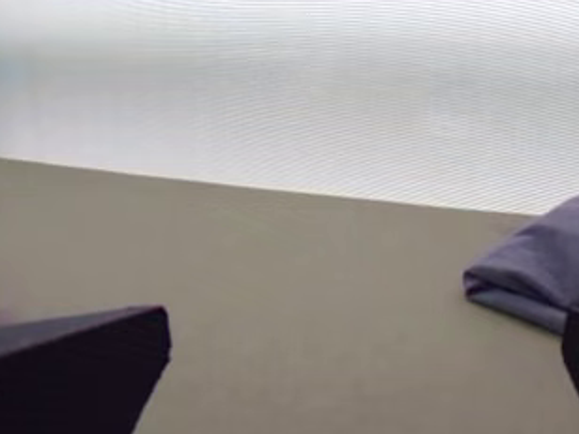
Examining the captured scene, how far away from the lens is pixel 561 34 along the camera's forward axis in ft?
1.73

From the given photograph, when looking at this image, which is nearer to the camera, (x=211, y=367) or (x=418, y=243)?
(x=211, y=367)

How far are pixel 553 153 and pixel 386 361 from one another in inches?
12.50

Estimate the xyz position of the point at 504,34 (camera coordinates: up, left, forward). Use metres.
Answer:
(0.165, -0.193, 0.545)

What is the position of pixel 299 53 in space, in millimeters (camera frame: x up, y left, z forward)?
(160, -9, 620)

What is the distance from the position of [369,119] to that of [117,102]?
295 mm

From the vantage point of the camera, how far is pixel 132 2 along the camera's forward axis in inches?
26.32

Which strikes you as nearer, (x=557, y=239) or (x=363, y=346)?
(x=363, y=346)

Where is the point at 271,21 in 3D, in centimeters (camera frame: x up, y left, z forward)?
(19.3, 2.0, 62.0)

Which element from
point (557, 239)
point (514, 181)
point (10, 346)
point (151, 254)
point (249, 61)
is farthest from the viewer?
point (249, 61)

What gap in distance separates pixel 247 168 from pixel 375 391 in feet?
1.28

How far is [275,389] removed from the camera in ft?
1.09

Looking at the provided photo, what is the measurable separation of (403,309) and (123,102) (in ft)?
1.46

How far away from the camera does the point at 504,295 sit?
393 mm

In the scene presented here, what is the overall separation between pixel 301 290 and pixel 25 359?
1.205ft

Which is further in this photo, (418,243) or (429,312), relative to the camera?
(418,243)

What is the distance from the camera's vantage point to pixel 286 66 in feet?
2.06

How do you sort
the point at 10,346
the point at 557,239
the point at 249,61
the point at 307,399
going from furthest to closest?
the point at 249,61 → the point at 557,239 → the point at 307,399 → the point at 10,346

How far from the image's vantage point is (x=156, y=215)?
570 mm

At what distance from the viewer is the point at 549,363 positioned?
333 mm

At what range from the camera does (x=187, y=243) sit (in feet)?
1.69

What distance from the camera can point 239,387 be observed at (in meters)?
0.33

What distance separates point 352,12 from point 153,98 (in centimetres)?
24.4
